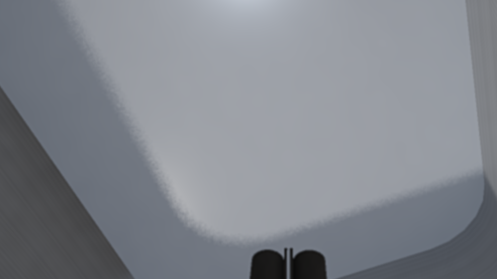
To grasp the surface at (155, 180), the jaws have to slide left.
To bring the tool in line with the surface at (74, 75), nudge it left.
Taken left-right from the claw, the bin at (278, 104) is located 0.006 metres left.
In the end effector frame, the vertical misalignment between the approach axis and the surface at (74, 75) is 0.019 metres up.
